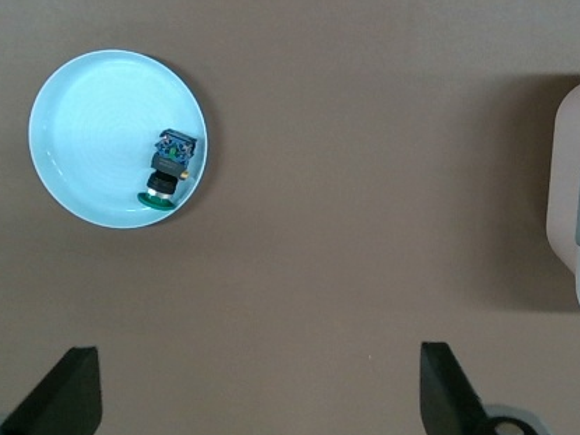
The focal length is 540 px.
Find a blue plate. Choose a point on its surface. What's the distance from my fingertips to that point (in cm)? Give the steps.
Where the fingertips would meet: pixel (263, 353), depth ≈ 16.4 cm
Blue plate: pixel (102, 111), depth ≈ 56.6 cm
Ahead = object depth - fingertip depth = 56.6 - 16.4 = 40.2 cm
Right of the fingertips ≈ -19.4 cm
Down from the fingertips ≈ -10.2 cm
Straight-line distance = √(ahead² + right² + down²) = √(40.2² + (-19.4)² + (-10.2)²) = 45.8 cm
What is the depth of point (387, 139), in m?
0.563
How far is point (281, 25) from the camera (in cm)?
54.7
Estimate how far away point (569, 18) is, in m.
0.536
